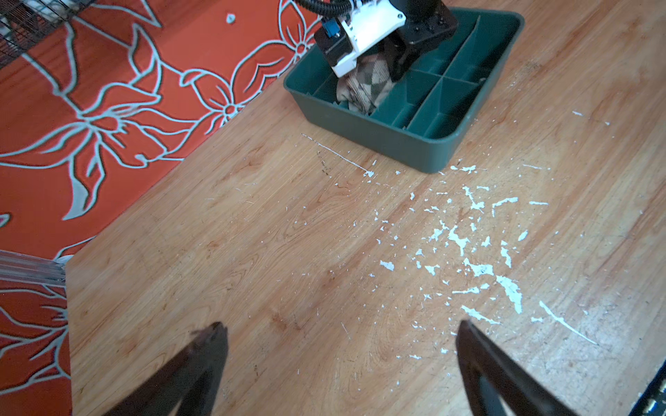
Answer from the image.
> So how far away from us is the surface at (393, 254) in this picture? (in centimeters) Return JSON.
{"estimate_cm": 31.4}
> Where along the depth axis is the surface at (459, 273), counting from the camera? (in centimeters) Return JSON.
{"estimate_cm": 28.4}
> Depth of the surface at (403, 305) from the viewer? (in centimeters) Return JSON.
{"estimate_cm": 28.5}
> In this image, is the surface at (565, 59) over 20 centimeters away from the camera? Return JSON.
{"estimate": true}
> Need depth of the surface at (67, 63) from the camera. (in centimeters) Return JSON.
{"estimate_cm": 37.3}
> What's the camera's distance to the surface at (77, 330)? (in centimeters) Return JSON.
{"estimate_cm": 41.3}
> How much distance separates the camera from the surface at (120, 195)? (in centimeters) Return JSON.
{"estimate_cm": 52.1}
